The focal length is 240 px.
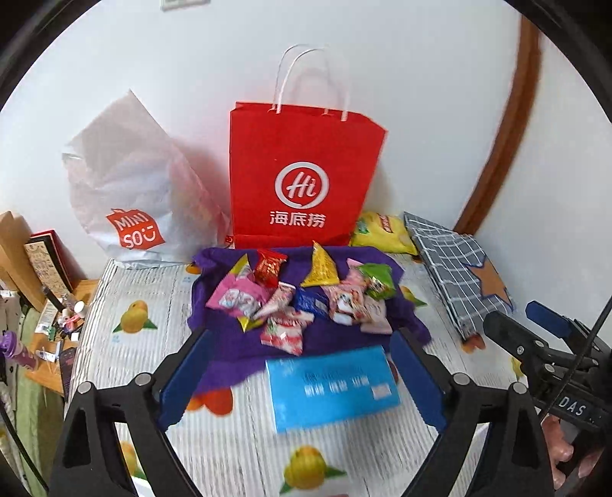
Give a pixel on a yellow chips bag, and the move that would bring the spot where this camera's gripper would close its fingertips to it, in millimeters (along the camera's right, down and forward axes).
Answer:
(382, 233), offset (180, -107, 370)

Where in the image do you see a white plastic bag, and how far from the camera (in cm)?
[129,190], 24.7 cm

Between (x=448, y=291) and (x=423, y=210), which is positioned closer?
(x=448, y=291)

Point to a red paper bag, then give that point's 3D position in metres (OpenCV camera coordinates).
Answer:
(301, 176), at (0.000, -0.138, 0.347)

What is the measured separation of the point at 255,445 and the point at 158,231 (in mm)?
340

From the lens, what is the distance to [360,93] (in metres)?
0.35

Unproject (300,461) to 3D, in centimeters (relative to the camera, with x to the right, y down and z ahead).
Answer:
(-0.2, 24.4, 21.8)

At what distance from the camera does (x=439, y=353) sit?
13.74 inches

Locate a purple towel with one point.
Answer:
(237, 344)

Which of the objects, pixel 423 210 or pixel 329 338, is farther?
pixel 423 210

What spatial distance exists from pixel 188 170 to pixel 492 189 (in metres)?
0.78

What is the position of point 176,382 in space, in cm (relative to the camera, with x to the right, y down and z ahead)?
(-4.6, 4.3, 7.1)

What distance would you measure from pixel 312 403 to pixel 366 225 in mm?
382

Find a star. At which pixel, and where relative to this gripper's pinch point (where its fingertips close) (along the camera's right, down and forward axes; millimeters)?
[490, 281], offset (496, 6, 343)

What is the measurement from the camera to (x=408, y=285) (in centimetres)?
45.2

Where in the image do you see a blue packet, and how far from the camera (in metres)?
(328, 386), 0.242 metres

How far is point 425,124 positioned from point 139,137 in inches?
21.47

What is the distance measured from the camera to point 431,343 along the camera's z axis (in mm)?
363

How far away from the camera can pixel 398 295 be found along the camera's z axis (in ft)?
1.27

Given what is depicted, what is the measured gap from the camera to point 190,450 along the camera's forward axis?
0.664ft

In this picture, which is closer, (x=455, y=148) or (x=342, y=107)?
(x=342, y=107)

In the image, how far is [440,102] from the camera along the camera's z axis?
36.2cm

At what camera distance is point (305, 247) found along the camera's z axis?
1.436 feet
